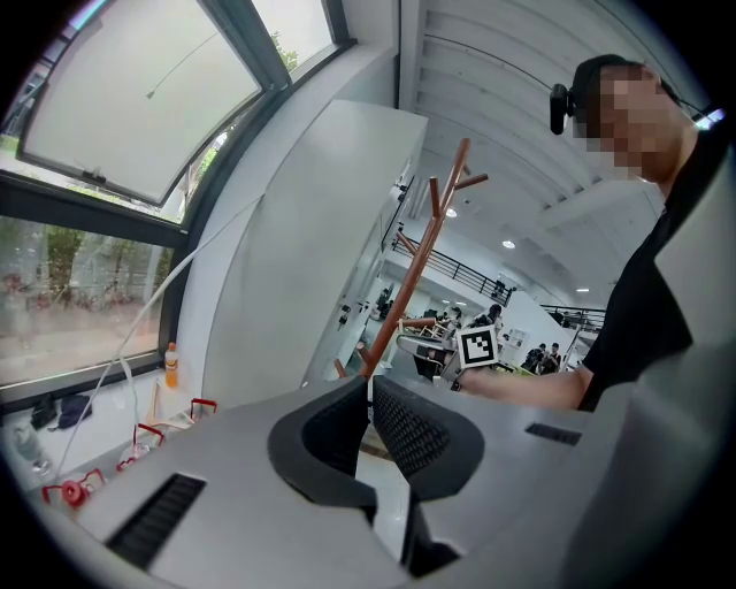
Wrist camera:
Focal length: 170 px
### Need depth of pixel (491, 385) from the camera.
250 millimetres

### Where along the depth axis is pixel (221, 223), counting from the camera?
545 millimetres

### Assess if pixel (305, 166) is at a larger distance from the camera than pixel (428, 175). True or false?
false

